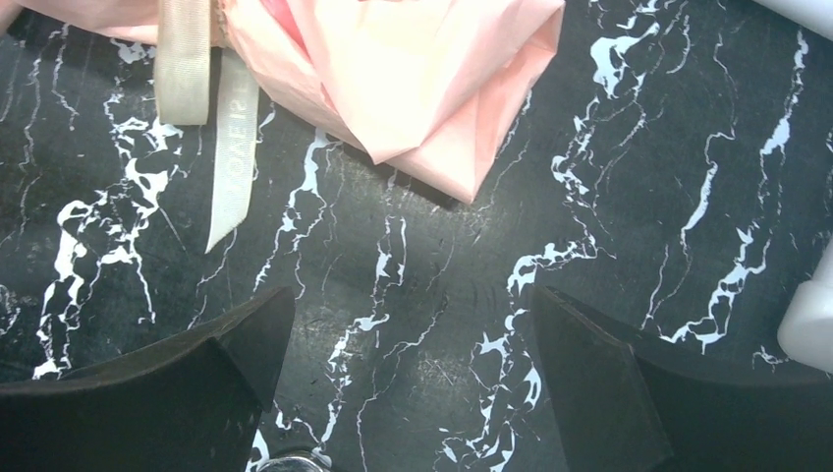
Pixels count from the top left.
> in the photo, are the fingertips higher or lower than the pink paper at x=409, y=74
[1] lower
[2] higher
1
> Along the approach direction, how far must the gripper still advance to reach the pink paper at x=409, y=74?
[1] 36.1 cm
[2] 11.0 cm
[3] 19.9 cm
2
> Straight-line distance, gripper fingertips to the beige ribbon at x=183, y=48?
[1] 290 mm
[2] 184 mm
2
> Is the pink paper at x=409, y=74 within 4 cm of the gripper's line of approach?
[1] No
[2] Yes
2
